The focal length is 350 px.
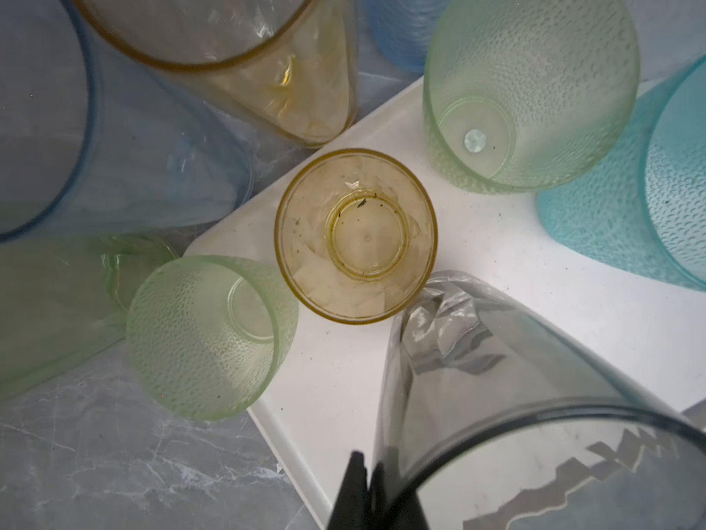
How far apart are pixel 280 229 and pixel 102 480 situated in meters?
0.258

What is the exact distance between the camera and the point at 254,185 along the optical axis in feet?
0.802

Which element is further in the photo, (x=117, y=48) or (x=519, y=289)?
(x=519, y=289)

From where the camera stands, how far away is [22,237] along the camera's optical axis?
0.367 feet

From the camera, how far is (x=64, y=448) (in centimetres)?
28.0

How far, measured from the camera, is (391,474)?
7.9cm

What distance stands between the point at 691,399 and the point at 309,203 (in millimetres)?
273

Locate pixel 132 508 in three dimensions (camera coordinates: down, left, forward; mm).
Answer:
(174, 167, 277)

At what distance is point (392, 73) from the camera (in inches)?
8.96

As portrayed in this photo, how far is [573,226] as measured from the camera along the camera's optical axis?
0.167 metres

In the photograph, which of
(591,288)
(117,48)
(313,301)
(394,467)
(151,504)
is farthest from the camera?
(151,504)

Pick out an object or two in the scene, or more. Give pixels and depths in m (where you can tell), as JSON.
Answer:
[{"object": "tall smoky grey tumbler", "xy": [512, 399]}, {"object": "cream-white tray", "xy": [539, 301], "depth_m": 0.224}, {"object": "short yellow tumbler", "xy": [355, 233], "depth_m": 0.230}, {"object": "small green tumbler", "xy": [209, 334]}]

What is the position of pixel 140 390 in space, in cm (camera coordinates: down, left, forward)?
(8.7, 15.5, 26.8)

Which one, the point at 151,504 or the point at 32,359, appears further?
the point at 151,504

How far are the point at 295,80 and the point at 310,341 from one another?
16.5 centimetres

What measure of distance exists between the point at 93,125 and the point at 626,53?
17.6 centimetres

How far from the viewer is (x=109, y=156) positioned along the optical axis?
0.371 feet

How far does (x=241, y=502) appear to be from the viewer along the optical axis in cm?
26.5
